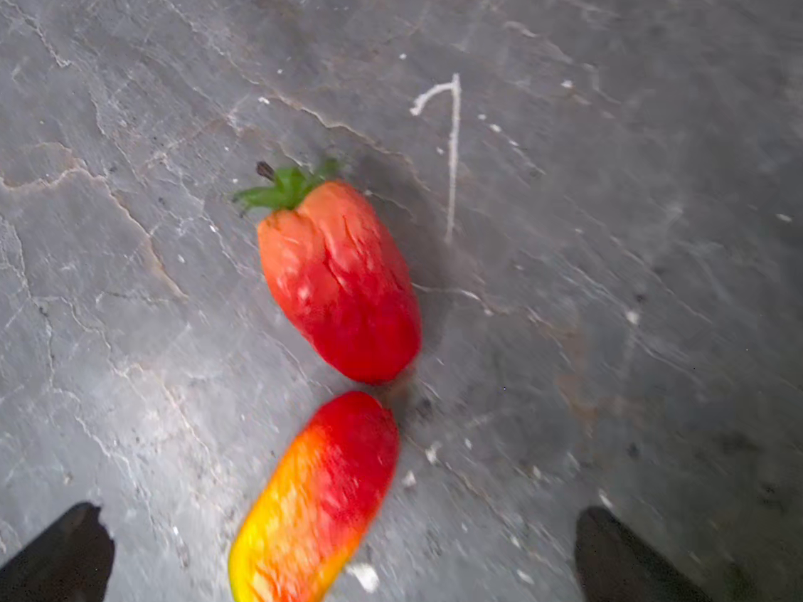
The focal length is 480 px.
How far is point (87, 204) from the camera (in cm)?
22.5
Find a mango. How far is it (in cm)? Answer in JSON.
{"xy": [312, 521], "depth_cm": 16.8}
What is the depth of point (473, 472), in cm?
19.2
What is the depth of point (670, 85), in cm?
20.2
